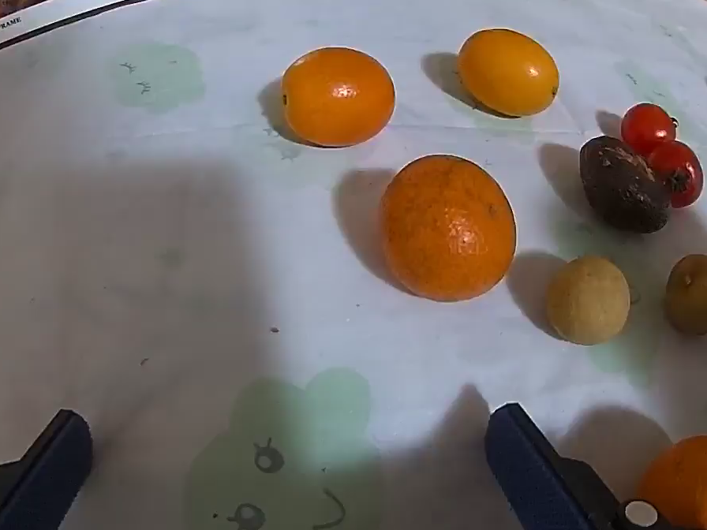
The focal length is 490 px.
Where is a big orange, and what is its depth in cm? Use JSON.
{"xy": [448, 225], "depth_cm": 11.2}
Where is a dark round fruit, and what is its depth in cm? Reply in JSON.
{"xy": [623, 189], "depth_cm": 13.4}
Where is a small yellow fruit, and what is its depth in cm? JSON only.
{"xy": [589, 292], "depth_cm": 11.2}
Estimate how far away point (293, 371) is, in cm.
12.2
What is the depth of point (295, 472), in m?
0.107
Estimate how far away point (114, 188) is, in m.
0.164
